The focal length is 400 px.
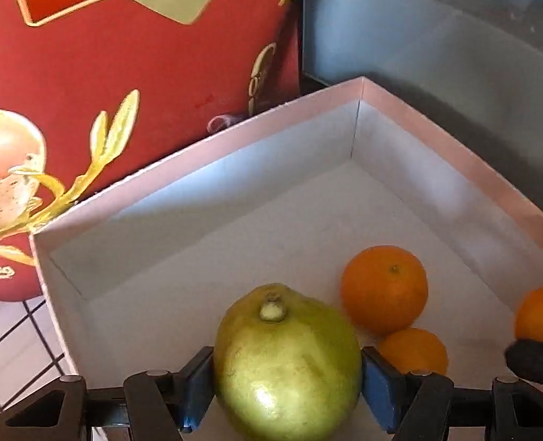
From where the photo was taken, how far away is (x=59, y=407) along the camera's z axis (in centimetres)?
7.5

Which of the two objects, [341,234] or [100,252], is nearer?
[100,252]

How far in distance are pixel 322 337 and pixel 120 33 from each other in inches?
5.11

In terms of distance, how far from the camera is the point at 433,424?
68mm

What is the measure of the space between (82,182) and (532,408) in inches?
7.06

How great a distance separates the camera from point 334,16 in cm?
22.0

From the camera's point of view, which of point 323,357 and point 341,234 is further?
point 341,234

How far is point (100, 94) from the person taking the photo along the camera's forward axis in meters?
0.142

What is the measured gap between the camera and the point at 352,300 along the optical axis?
17.1cm

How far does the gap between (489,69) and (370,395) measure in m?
0.161

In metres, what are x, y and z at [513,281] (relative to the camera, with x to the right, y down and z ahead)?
(0.127, 0.030, 0.180)

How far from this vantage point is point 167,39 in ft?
0.476

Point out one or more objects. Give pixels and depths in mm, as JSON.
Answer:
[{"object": "white box", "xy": [486, 185], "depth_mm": 174}, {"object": "green pear", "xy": [287, 368], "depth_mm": 108}]

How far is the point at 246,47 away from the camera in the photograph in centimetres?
17.2

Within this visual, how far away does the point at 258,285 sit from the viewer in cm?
20.3

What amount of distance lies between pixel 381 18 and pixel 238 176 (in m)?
0.121

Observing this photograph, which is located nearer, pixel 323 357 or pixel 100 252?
pixel 323 357

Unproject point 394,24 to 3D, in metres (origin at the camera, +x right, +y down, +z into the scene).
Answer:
(0.066, -0.110, 0.194)
